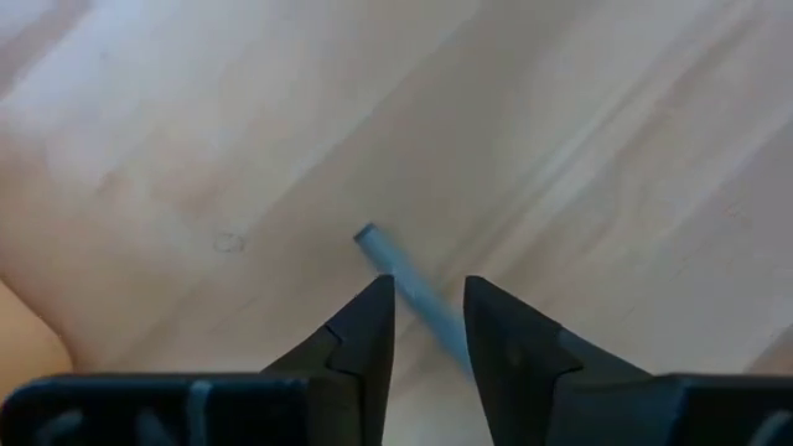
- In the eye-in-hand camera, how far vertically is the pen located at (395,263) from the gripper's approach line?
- Up 0.2 cm
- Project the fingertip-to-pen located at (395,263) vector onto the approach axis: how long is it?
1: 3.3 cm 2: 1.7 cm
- 2: 1.7 cm
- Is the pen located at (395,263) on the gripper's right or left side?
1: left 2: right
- 1: left
